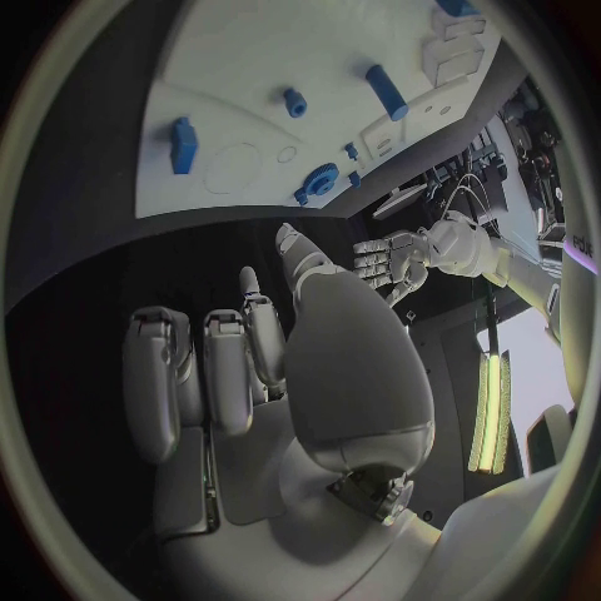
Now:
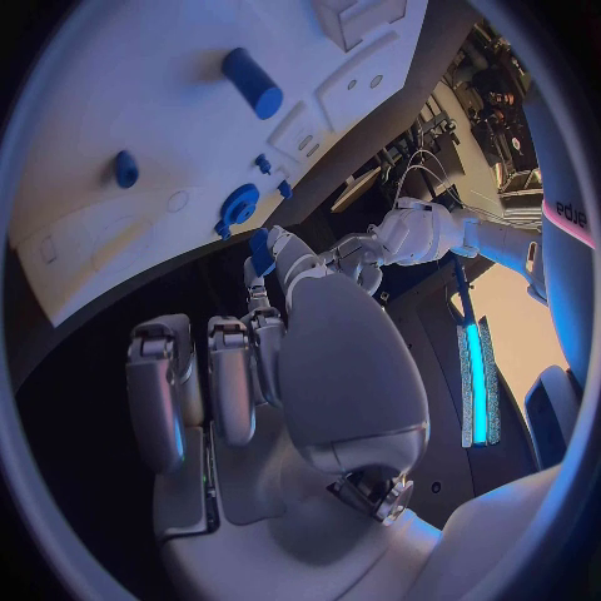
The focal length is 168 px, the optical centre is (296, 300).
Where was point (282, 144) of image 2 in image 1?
[369, 139]
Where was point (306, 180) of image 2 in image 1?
[368, 177]
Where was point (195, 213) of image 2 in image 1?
[291, 172]
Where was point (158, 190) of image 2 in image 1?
[282, 137]
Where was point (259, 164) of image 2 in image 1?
[348, 150]
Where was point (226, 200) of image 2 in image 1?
[313, 171]
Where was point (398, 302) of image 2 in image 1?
[423, 325]
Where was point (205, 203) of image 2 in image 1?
[301, 166]
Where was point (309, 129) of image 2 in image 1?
[390, 134]
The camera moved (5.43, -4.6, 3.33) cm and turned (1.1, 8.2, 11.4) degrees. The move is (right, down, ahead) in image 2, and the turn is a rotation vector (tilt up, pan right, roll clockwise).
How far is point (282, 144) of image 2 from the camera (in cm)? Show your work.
In image 1: (369, 139)
Lens distortion: too large to triangulate
Estimated depth ~ 16.2 cm
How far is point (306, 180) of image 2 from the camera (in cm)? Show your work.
In image 1: (368, 177)
Lens distortion: too large to triangulate
Estimated depth ~ 34.3 cm
